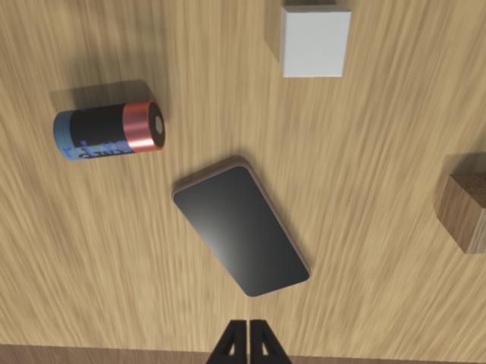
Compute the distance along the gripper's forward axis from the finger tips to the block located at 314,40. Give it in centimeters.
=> approx. 11.4 cm
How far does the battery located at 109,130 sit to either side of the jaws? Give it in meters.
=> 0.083 m to the left
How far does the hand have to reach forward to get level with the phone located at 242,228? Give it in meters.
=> approx. 0.140 m
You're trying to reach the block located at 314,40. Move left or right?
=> right
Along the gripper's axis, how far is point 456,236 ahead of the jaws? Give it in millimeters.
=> approx. 118 mm
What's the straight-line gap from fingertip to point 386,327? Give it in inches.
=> approx. 12.3 in
